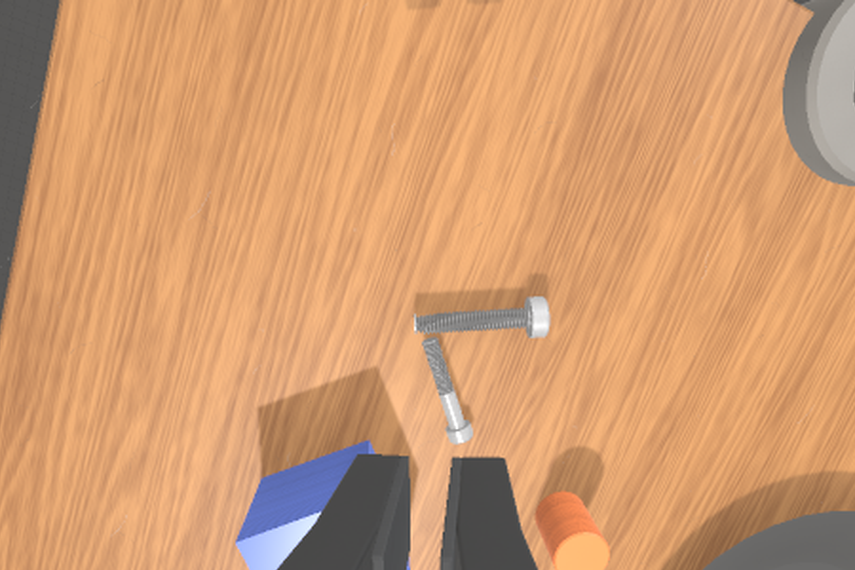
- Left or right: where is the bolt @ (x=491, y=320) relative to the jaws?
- Going by the photo, right.
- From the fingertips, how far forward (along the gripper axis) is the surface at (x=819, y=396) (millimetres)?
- Close to 197 mm.
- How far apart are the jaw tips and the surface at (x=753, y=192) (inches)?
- Close to 9.5 in.
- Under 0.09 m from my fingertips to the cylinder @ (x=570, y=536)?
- No
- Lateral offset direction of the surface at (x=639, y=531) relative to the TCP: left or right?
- Confirmed: right.
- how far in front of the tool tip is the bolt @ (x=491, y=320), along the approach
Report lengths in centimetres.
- 15.7 cm ahead.
